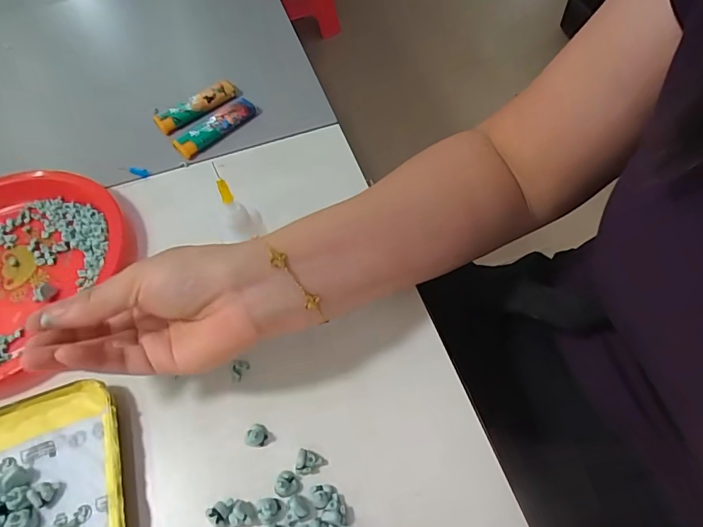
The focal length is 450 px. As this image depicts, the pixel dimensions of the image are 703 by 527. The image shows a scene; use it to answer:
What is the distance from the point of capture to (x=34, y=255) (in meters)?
0.340

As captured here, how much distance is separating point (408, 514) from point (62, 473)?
196 millimetres

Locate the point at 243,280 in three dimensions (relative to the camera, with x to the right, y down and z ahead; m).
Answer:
(-0.053, 0.008, 0.220)

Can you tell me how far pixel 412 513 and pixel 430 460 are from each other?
0.029 m

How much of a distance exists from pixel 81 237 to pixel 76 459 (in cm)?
16.3

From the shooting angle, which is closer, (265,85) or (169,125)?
(169,125)

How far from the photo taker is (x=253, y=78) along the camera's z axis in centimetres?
103.3

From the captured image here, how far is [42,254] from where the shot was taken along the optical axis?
339 mm

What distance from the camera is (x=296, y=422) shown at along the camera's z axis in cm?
26.3

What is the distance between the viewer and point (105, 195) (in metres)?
0.355

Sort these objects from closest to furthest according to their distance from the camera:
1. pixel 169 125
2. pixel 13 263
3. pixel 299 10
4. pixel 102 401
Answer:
pixel 102 401
pixel 13 263
pixel 169 125
pixel 299 10

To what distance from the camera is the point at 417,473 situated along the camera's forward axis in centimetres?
24.8

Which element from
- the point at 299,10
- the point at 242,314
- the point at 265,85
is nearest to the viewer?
the point at 242,314

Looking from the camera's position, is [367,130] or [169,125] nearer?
[169,125]

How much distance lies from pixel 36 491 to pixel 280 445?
13.2cm

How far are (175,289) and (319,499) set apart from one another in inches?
5.19

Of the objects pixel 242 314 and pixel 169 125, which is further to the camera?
pixel 169 125

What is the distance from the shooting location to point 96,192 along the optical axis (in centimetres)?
35.7

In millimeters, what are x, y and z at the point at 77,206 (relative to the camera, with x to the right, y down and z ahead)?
(-219, -45, 357)

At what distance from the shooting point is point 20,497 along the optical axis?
242 mm

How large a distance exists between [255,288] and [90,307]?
0.083 meters

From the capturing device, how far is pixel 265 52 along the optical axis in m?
0.958

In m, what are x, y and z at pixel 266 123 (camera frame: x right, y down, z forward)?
(-0.237, -0.391, 1.245)
